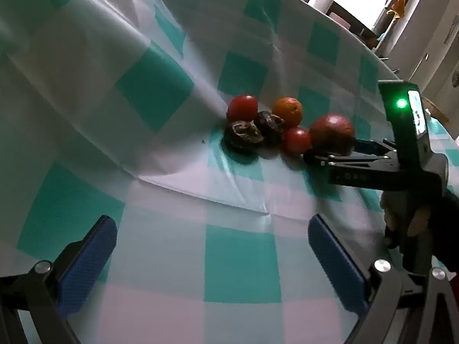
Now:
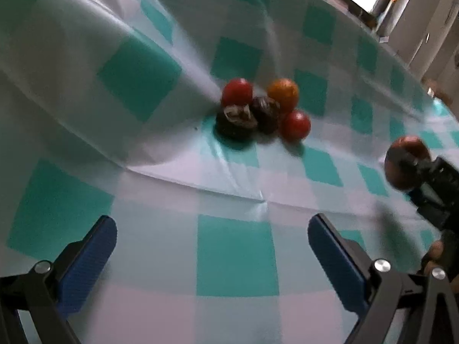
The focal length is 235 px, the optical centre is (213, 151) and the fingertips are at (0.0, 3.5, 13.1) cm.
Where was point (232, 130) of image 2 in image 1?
[239, 144]
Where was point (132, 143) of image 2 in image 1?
[144, 152]
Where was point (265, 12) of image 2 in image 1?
[273, 29]
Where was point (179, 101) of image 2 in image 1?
[188, 114]
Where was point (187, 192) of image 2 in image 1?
[195, 202]
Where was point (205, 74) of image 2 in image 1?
[212, 88]
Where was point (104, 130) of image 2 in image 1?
[118, 138]
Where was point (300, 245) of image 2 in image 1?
[303, 255]
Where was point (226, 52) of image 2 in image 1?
[233, 67]
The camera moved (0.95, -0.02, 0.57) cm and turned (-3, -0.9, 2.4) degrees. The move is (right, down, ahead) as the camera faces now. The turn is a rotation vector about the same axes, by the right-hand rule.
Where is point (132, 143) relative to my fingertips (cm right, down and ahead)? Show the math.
In image 1: (144, 152)
Lens distortion: small
Corrected for the turn = (144, 152) rotated by (3, 0.9, -2.4) degrees = (148, 143)
Parallax in x = 148 - 132 = 16 px
Pixels from centre = 148 - 213 = -65 px
Depth = (focal length · move right - pixels from centre · move ahead) / parallax = (235 · 0.95 - (-65) · 0.57) / 16 = (223.25 - (-37.05)) / 16 = 260.3 / 16 = 16.3 cm
Right of the camera ≈ -5.8 cm
Down from the camera ≈ -0.6 cm
Offset = (right, down, depth) - fingertips = (-5.8, -0.6, 16.3) - (0.0, 3.5, 13.1) = (-5.8, -4.1, 3.2) cm
Between the fingers? no
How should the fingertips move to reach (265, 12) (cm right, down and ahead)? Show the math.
In image 1: (273, 29)
Lens distortion: too large to triangulate
Depth ≈ 26.8 cm
Right of the camera ≈ 7.0 cm
Down from the camera ≈ -18.5 cm
Offset = (right, down, depth) - fingertips = (7.0, -18.5, 26.8) - (0.0, 3.5, 13.1) = (7.0, -22.0, 13.7) cm
Between the fingers? no
